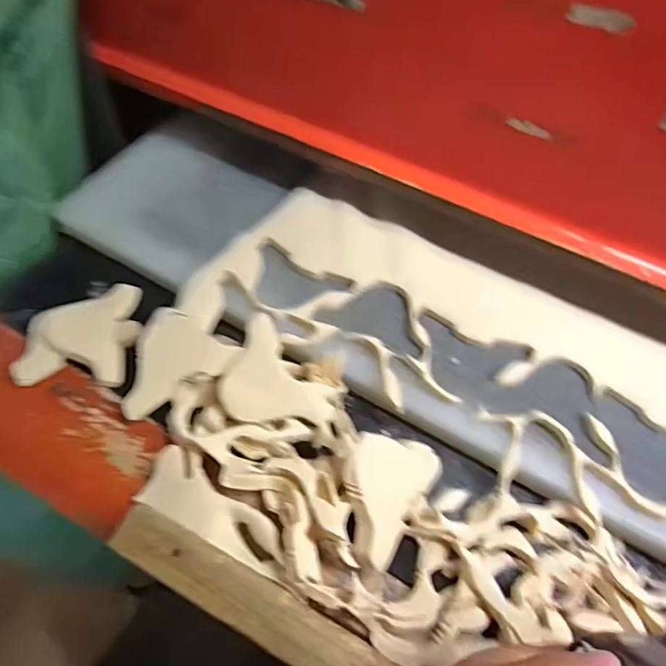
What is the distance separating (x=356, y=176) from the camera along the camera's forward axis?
59.3 cm

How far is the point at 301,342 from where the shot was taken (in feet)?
1.694

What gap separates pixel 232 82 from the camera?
68.7 cm

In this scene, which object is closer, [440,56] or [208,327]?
[208,327]

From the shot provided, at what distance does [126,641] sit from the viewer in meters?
1.117

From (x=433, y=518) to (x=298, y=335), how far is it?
21.5 cm

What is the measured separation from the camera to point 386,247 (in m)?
0.577

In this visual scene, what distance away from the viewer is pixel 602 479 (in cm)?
45.3

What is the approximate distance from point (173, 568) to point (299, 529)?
9.9 cm

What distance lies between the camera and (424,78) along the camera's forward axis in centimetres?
69.1

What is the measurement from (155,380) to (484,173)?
51.3 centimetres

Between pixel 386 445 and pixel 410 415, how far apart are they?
4.9 centimetres

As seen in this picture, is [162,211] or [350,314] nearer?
[350,314]

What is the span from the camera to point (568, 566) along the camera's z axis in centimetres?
43.5

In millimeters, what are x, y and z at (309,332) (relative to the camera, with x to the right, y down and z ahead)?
(-24, -1, 522)

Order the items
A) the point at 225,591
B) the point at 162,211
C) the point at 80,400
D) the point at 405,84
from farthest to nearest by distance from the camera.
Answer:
1. the point at 405,84
2. the point at 162,211
3. the point at 80,400
4. the point at 225,591

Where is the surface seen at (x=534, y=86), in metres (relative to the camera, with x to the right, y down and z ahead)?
(0.251, -0.307, 0.626)

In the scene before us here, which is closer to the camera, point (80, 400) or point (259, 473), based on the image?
point (259, 473)

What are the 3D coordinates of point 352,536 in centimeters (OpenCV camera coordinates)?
(1.6, 16.9, 41.9)

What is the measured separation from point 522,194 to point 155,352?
1.711 feet

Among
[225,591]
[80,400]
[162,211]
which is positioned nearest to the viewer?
[225,591]

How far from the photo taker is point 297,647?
365 millimetres

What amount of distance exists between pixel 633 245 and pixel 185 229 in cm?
55.7
